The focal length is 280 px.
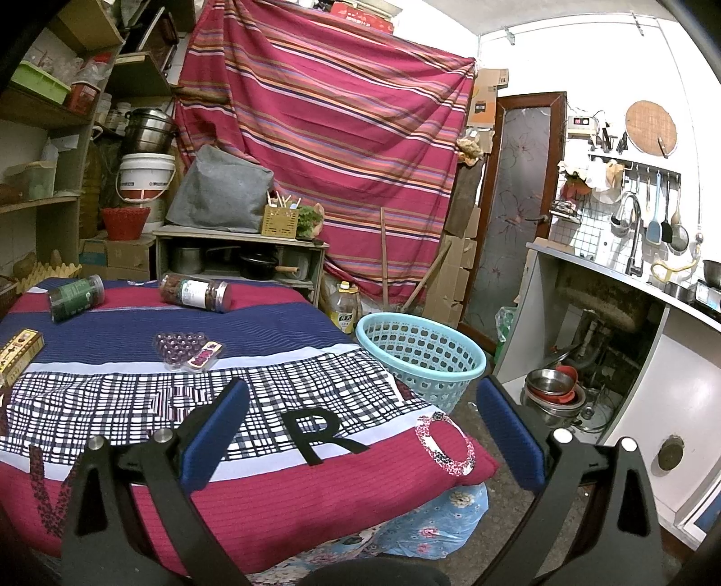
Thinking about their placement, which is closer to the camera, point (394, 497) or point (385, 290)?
point (394, 497)

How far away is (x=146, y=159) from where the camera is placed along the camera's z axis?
33.04 inches

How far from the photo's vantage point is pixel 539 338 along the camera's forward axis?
113.6 cm

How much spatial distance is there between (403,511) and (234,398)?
215 millimetres

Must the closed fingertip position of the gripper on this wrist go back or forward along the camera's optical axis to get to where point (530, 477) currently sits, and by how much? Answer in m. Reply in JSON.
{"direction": "back", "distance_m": 0.072}

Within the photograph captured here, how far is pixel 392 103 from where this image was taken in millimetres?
1415

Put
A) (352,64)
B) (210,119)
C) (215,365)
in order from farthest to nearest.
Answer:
1. (352,64)
2. (210,119)
3. (215,365)

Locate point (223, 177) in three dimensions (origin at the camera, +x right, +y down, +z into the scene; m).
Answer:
(-0.590, -0.509, 1.009)

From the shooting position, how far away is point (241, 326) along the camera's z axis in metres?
0.438

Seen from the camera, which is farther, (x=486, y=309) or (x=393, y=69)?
(x=486, y=309)

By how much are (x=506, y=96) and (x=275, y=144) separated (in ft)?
5.559

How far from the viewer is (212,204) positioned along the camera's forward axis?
1033mm

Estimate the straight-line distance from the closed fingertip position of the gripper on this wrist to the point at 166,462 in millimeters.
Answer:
95

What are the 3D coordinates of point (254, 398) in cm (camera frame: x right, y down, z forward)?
(-12.1, 11.6, 28.4)

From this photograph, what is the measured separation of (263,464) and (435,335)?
1.587ft

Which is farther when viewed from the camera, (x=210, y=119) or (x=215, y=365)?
(x=210, y=119)

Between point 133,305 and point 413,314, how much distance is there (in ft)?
6.096

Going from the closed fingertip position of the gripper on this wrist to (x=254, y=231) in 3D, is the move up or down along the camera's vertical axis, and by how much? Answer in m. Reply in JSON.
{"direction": "up", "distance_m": 0.317}

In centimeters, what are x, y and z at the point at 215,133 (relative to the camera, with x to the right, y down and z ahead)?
(-75.8, -84.4, 111.2)

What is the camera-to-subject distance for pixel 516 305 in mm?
1601

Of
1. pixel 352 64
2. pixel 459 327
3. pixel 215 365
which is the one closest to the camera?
pixel 215 365

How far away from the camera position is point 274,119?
122.0 centimetres

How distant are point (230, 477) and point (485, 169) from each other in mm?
2175

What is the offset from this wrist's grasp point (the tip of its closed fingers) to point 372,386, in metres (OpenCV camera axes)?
(0.013, 0.080, 0.219)

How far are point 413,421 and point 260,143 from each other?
4.871ft

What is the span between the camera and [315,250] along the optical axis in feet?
3.870

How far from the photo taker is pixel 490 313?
1.789 metres
